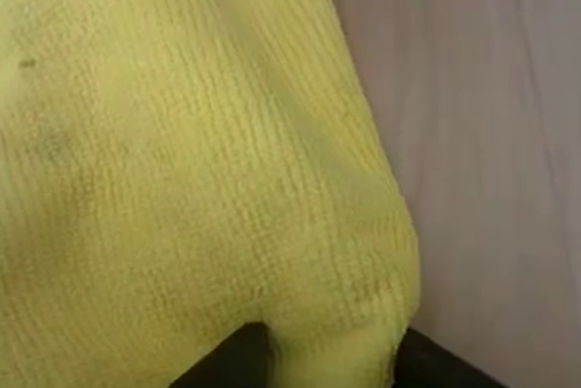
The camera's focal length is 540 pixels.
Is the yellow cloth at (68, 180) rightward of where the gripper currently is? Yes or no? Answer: No.
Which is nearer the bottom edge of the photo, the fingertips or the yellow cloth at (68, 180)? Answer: The fingertips.
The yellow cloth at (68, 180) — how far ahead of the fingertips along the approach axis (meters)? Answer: 0.018 meters.
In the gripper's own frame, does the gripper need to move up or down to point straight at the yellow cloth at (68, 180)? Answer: Up.
